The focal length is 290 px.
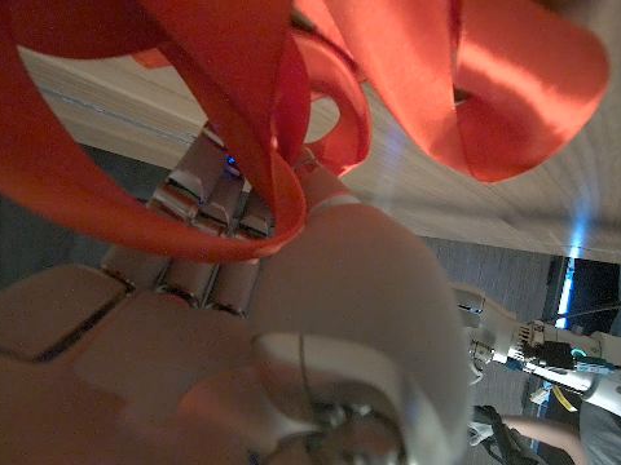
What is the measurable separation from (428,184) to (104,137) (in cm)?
40.8

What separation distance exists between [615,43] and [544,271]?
2.05 meters

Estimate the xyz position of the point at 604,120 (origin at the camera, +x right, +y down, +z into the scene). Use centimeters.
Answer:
(13.0, -4.6, 14.8)

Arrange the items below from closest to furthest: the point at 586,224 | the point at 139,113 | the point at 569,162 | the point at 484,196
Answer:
the point at 569,162 < the point at 139,113 < the point at 484,196 < the point at 586,224

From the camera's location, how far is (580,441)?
3.859ft

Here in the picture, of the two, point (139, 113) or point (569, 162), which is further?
point (139, 113)

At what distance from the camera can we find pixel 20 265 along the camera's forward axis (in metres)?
0.47

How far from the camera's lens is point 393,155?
0.802 ft

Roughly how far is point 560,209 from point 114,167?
693 millimetres

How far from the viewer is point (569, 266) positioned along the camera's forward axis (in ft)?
5.46

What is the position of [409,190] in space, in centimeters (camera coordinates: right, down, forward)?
(11.4, -4.5, 35.6)

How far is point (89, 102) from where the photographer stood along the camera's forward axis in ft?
0.77

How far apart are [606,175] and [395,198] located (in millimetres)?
221

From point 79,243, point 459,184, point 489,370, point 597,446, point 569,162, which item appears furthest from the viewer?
point 489,370

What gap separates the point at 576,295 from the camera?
1634mm

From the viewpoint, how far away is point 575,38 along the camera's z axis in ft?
0.29

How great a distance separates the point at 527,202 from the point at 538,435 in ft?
4.63

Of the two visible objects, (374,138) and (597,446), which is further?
(597,446)

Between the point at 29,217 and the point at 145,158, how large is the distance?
0.25 meters

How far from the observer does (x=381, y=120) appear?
183 millimetres

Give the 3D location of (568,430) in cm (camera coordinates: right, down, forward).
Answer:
(97.6, 70.6, 121.6)

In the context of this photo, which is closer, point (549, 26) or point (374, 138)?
point (549, 26)

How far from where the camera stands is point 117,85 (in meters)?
0.19
